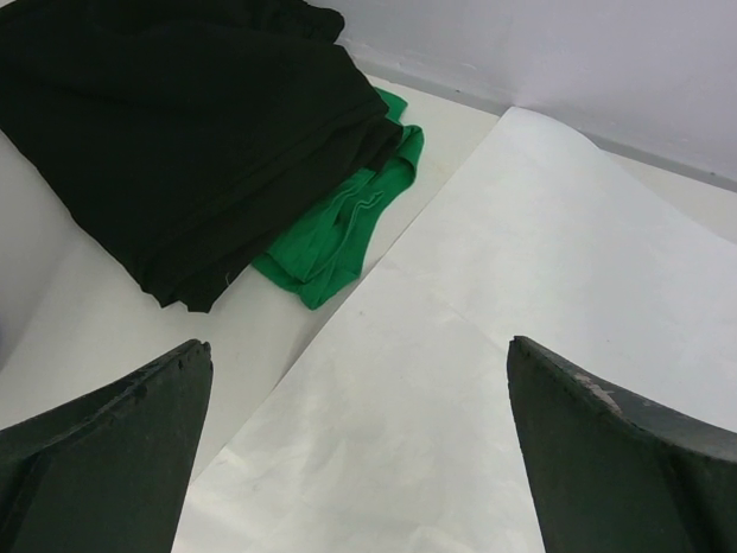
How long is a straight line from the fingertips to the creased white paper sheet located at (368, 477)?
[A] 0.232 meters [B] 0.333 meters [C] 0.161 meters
A

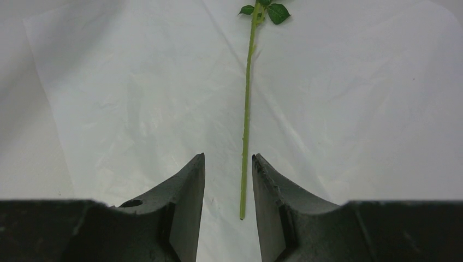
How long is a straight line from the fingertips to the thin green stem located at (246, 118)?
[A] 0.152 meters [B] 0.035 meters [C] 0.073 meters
A

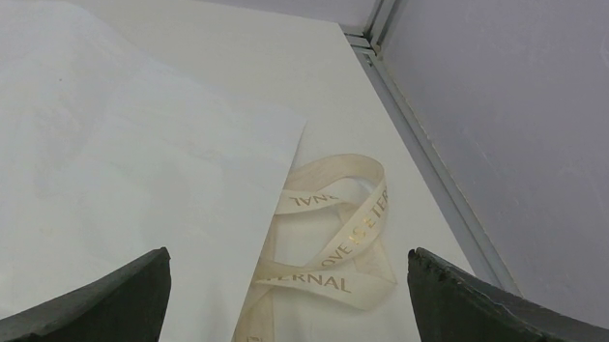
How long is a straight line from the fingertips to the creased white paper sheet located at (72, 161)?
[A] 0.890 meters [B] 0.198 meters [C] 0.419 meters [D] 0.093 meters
B

